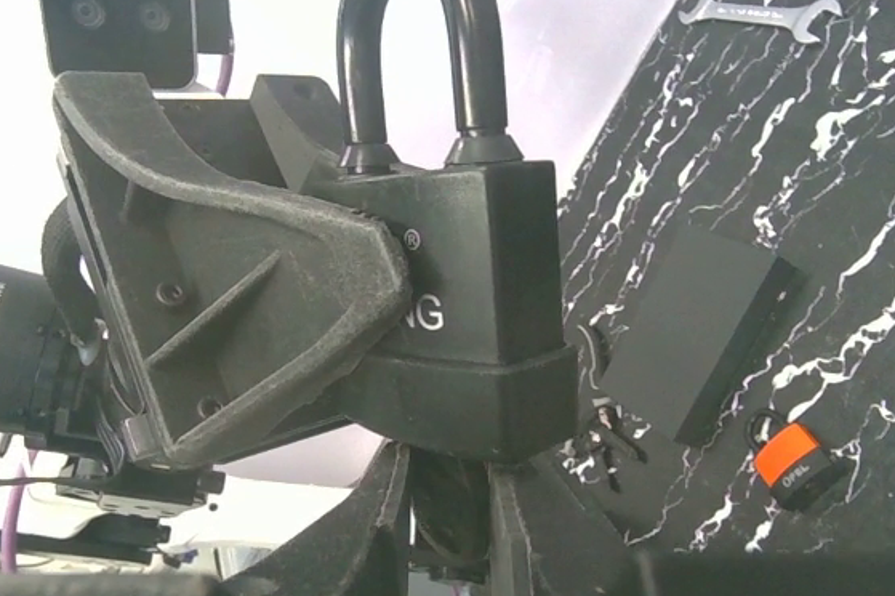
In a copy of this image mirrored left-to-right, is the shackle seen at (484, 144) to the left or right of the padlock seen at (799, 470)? right
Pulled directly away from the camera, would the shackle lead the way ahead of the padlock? no
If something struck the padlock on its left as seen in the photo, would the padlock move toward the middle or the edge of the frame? the edge
